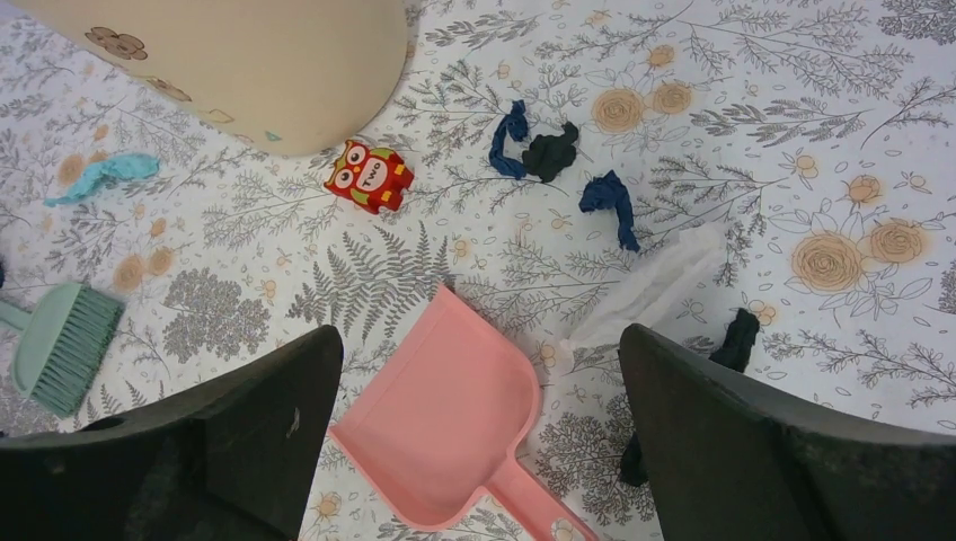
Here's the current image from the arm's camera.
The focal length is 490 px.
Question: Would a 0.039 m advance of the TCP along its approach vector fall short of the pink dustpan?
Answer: yes

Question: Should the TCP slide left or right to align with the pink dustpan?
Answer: left

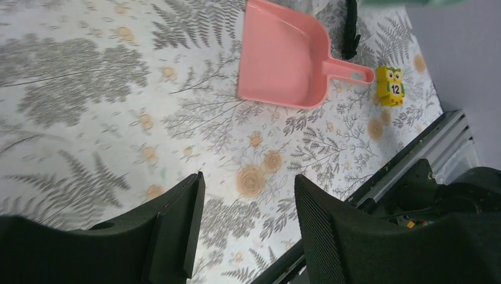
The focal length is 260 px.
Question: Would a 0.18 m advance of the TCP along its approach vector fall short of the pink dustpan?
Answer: yes

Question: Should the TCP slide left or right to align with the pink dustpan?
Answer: right

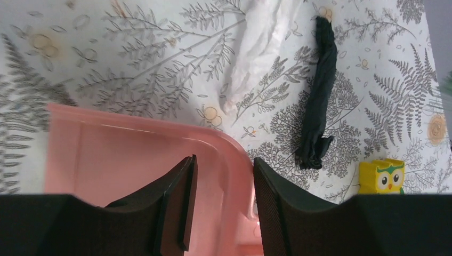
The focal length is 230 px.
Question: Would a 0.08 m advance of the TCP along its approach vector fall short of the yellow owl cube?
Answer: no

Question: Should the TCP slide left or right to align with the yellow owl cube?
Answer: right

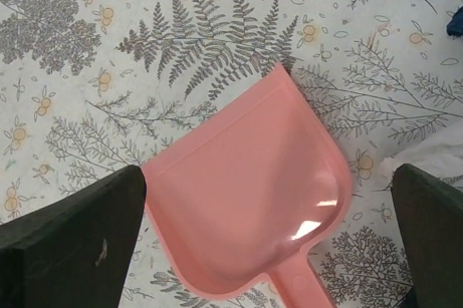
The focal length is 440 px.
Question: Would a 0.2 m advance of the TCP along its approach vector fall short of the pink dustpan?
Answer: no

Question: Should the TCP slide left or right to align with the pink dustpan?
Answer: left

